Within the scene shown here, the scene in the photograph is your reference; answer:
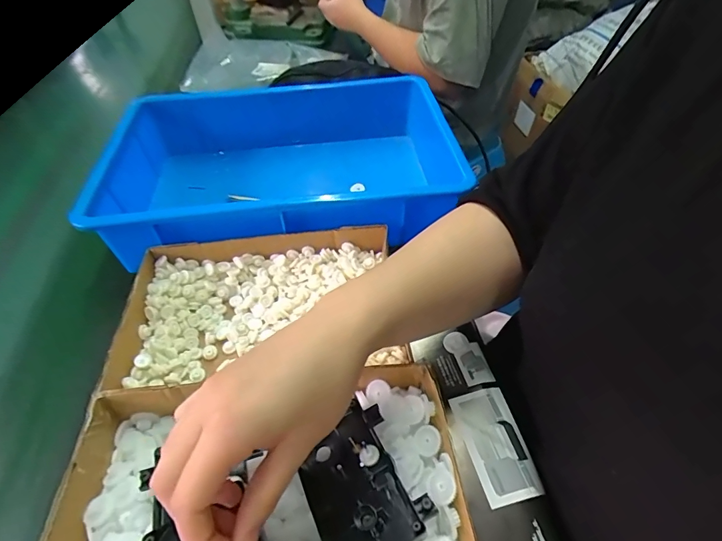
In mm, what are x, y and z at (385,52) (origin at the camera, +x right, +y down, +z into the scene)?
(49, -446, 833)

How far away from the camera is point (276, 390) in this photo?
0.206 metres

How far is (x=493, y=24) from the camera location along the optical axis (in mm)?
635

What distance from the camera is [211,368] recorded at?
15.05 inches

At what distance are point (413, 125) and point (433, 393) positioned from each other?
1.401ft

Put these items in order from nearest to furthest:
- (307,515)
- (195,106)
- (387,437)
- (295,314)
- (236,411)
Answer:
(236,411), (307,515), (387,437), (295,314), (195,106)

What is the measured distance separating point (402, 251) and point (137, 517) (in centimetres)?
26.5

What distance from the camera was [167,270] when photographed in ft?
1.357

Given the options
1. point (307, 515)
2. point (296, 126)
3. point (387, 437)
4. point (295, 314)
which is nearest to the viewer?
point (307, 515)

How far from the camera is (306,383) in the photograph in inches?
8.42

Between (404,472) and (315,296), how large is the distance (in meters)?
0.192

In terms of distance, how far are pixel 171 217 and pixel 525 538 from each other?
40.0 cm

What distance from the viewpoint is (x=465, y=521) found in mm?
259

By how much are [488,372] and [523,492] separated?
0.327 ft

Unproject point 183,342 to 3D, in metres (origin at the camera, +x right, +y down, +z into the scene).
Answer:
(-0.169, 0.069, 0.387)

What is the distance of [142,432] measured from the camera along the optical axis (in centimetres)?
32.6

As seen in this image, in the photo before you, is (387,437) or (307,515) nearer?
(307,515)

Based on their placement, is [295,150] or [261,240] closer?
[261,240]

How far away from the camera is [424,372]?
326mm

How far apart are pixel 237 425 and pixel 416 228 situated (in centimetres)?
31.2

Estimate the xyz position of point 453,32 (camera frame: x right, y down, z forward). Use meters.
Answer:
(0.143, -0.368, 0.632)

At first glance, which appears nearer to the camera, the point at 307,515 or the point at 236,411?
the point at 236,411

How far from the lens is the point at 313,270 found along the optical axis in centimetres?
43.2
